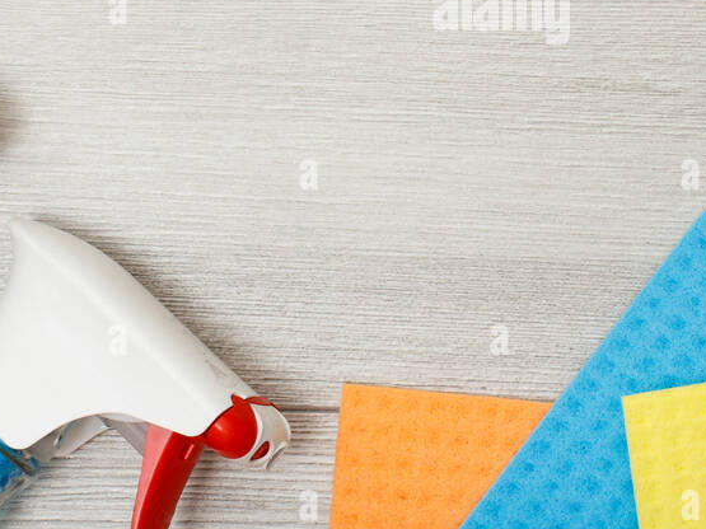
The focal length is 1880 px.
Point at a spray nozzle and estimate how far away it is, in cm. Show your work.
Position in the image: (110, 377)
Opposite edges: (4, 298), (262, 467)
Size in pixels = √((262 − 4)² + (467 − 298)²) = 308 px
Physical size ≈ 7.9 cm
Depth = focal length × physical size ÷ size in pixels = 1880 × 7.9 ÷ 308 = 48.2 cm
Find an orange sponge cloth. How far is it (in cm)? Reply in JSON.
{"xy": [416, 468], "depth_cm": 50.4}
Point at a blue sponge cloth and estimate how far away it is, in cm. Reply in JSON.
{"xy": [643, 356], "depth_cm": 50.2}
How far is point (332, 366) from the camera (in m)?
0.508
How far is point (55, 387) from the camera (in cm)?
48.1
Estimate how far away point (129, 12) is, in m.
0.509
